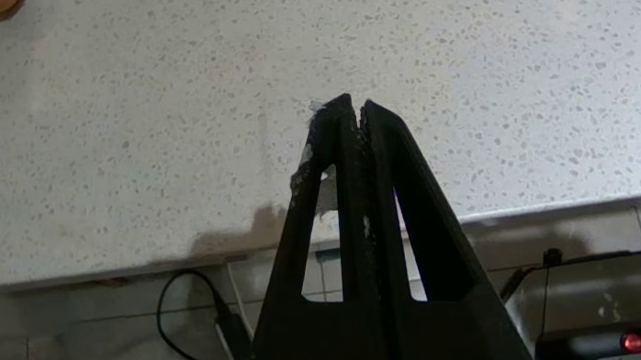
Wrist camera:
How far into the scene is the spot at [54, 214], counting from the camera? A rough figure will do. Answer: 14 inches.
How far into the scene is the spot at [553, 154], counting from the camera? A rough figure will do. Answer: 13 inches.
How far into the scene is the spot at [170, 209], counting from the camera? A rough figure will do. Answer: 14 inches.
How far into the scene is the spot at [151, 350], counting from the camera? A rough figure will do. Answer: 49 inches.
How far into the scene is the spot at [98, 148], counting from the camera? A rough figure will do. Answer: 15 inches.
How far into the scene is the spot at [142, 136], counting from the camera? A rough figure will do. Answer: 15 inches.
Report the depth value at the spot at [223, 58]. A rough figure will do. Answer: 15 inches.
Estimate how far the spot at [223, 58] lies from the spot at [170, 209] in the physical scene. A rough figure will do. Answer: 4 inches.
